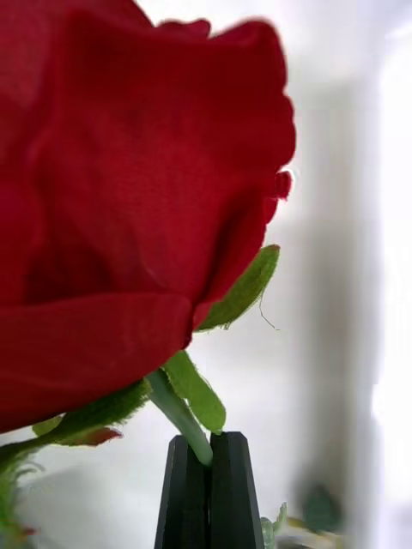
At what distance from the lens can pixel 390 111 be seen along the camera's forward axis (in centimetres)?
16.9

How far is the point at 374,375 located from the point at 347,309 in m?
0.047

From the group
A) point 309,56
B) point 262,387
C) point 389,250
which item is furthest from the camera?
point 262,387

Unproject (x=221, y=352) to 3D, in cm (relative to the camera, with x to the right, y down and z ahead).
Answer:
(1.2, 4.6, 20.3)

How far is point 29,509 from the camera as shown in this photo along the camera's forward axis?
23.7 centimetres

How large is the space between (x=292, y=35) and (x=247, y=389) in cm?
19.3

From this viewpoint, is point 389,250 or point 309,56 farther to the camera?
point 389,250

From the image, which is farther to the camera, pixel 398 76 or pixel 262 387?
pixel 262 387

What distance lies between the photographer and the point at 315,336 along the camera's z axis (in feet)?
0.652

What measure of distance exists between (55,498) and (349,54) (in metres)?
0.326

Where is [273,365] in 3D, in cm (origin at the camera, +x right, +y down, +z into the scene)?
(4.3, 5.5, 20.4)

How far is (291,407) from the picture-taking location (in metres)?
0.210

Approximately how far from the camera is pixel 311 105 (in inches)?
6.67

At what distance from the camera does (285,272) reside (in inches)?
7.48

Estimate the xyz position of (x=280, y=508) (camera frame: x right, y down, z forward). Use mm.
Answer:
(54, 160, 229)

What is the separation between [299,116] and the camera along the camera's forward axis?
0.560 feet

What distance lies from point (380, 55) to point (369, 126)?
3.3cm

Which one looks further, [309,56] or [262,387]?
[262,387]

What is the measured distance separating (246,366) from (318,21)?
18.5 centimetres

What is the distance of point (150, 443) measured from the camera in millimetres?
220

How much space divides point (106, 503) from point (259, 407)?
13.0 cm

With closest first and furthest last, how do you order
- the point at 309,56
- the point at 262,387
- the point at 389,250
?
the point at 309,56, the point at 389,250, the point at 262,387

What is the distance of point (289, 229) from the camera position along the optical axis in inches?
7.26
